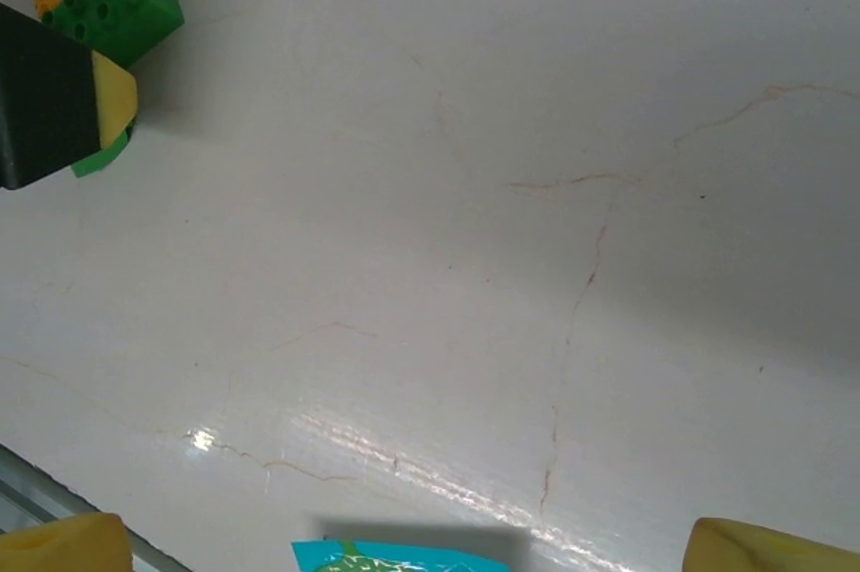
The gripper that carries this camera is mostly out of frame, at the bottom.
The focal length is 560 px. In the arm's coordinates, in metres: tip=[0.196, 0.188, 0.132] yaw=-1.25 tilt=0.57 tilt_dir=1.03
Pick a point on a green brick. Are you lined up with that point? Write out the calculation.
Green brick: at (120, 29)
Where the gripper would land: (532, 421)
Offset right in the picture ~ -0.178 m
Offset up in the picture ~ 0.166 m
Picture right, in the arm's axes = (cos(yaw), sin(yaw)) = (cos(-1.25), sin(-1.25)) = (0.315, -0.949)
Picture up, in the arm's axes = (-sin(yaw), cos(yaw)) = (0.949, 0.315)
Move = offset right * picture right + offset up * picture up = -0.178 * (0.315, -0.949) + 0.166 * (0.949, 0.315) = (0.101, 0.221) m
New position = tip + move = (0.196, 0.188) + (0.101, 0.221) = (0.297, 0.409) m
Length of the move = sqrt(0.101**2 + 0.221**2) = 0.243 m
Lined up (within 0.02 m)? 0.243 >= 0.02, so no
